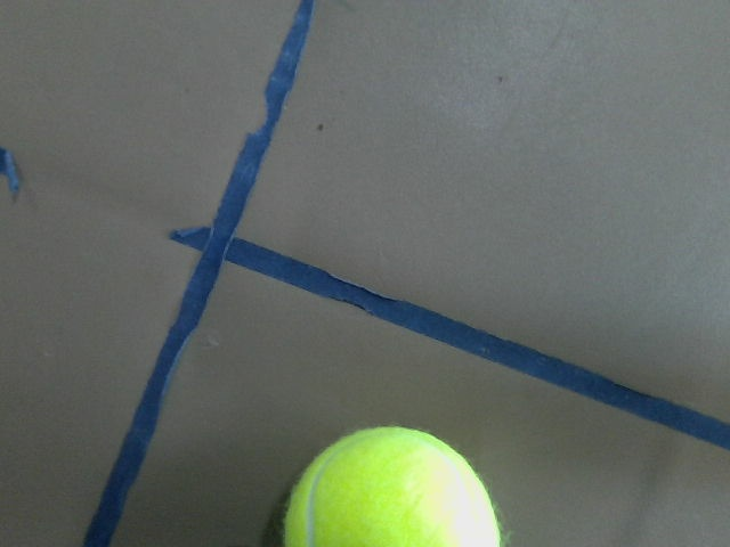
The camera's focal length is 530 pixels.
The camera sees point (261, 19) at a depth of 21.2 centimetres.
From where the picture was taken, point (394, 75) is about 21.2 centimetres away.
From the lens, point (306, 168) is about 21.1 centimetres away.
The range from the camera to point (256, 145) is 21.0 centimetres.
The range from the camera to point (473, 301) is 21.0 centimetres.
